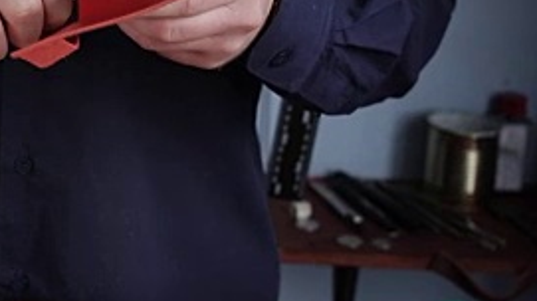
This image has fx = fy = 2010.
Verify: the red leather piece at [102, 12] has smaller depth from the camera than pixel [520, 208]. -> yep
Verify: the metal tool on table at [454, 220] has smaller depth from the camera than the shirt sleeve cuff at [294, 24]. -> nope
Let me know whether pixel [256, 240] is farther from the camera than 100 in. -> nope
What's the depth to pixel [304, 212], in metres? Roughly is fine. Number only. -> 2.35
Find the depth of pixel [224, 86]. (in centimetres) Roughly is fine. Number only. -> 161
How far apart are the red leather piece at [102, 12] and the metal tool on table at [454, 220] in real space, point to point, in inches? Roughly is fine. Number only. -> 43
